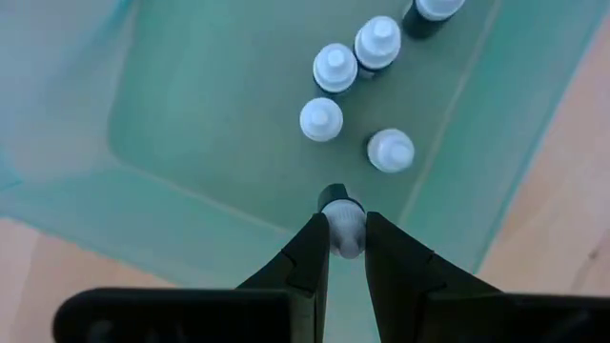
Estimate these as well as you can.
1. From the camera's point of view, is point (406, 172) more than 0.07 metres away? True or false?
true
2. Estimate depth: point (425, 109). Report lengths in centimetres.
It's about 15.6 centimetres away.
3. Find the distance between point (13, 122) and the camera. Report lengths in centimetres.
Point (13, 122) sits about 17.2 centimetres away.
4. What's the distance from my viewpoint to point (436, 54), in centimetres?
Its depth is about 15.2 centimetres.
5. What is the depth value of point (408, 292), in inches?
I'd estimate 2.3 inches.
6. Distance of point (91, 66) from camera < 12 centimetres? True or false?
false
